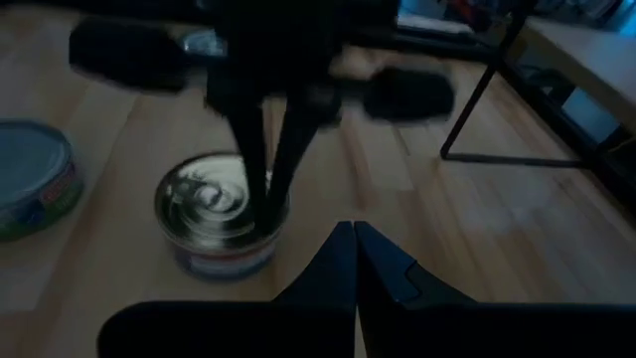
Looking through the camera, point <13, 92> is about 0.300 m away.
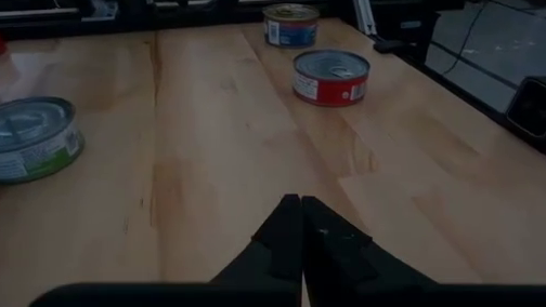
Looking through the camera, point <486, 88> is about 2.142 m away.
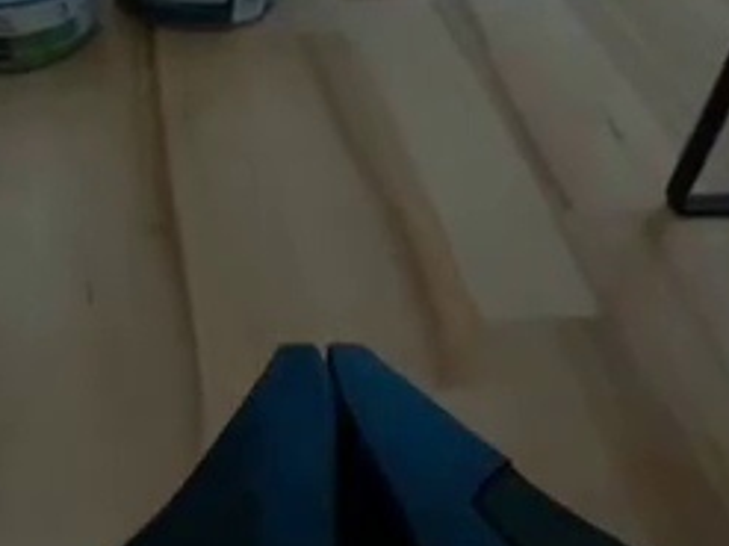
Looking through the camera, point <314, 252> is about 0.324 m away.
